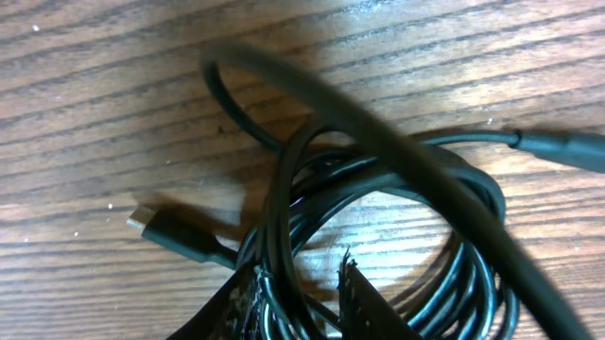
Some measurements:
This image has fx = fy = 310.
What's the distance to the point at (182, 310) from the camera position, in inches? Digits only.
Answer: 5.3
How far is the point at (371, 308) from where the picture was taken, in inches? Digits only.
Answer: 2.6
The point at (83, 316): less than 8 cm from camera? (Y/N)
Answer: N
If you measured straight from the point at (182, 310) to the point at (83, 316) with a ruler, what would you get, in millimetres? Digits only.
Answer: 44
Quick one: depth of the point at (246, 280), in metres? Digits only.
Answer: 0.078
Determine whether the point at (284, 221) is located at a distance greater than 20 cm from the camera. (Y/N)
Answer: N
